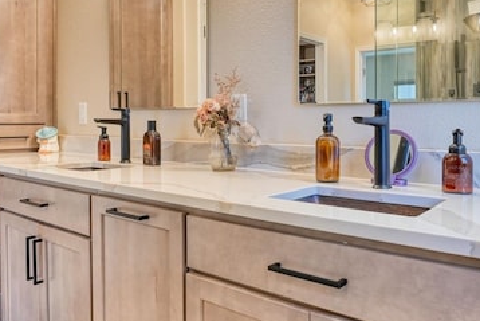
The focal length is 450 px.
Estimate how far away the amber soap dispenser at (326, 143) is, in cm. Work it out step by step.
Opposite edges: (327, 113), (327, 183)
Real size ≈ 22.2 cm
Apparent size = 183 - 113 = 70 px
Depth = focal length × real size / apparent size = 450 × 22.2 / 70 = 142.7 cm
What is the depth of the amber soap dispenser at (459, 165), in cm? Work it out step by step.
Opposite edges: (457, 128), (457, 194)
Real size ≈ 17.6 cm
Apparent size = 194 - 128 = 66 px
Depth = focal length × real size / apparent size = 450 × 17.6 / 66 = 120.0 cm
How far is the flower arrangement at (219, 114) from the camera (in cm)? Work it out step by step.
Opposite edges: (219, 76), (215, 170)
Real size ≈ 36.1 cm
Apparent size = √((219 - 215)² + (170 - 76)²) = 94 px
Depth = focal length × real size / apparent size = 450 × 36.1 / 94 = 172.8 cm
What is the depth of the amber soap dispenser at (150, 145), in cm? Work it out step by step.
Opposite edges: (151, 119), (151, 165)
Real size ≈ 20.7 cm
Apparent size = 165 - 119 = 46 px
Depth = focal length × real size / apparent size = 450 × 20.7 / 46 = 202.5 cm
